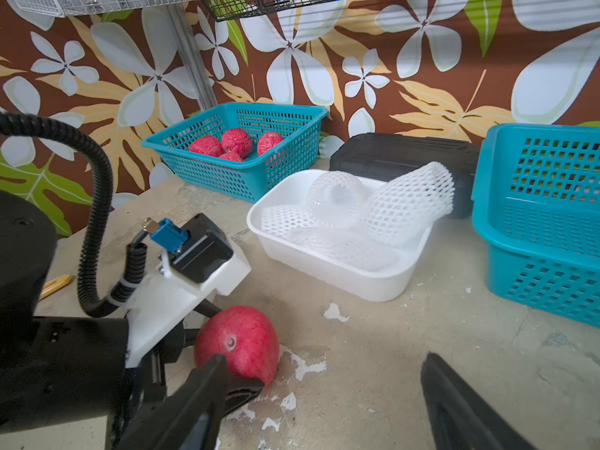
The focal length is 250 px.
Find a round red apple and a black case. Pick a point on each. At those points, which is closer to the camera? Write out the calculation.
Round red apple: at (238, 335), depth ≈ 22.7 cm
Black case: at (381, 156), depth ≈ 43.3 cm
Depths: 22.7 < 43.3
Closer: round red apple
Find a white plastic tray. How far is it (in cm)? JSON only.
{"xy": [378, 286], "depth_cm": 27.5}
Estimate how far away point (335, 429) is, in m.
0.224
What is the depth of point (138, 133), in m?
0.624
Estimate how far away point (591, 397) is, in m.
0.216
